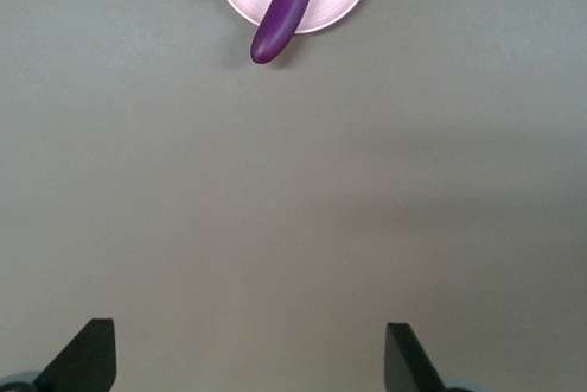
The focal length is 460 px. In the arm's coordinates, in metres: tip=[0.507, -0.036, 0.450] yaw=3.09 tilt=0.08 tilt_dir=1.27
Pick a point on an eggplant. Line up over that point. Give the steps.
Eggplant: at (285, 12)
Spot straight below the gripper: (278, 164)
Error right in the image ≈ 0.013 m
Error up in the image ≈ 0.182 m
Image right, in the arm's axes = (cos(yaw), sin(yaw)) = (cos(3.09), sin(3.09)) = (-0.999, 0.052)
Image up, in the arm's axes = (-sin(yaw), cos(yaw)) = (-0.052, -0.999)
Move = error right × image right + error up × image up = 0.013 × (-0.999, 0.052) + 0.182 × (-0.052, -0.999) = (-0.022, -0.181) m
Target = tip + move = (0.507, -0.036) + (-0.022, -0.181) = (0.485, -0.217) m
Distance to move = √((-0.022)² + (-0.181)²) = 0.182 m
Lined up before the move (within 0.02 m)? 0.182 ≥ 0.02, so no
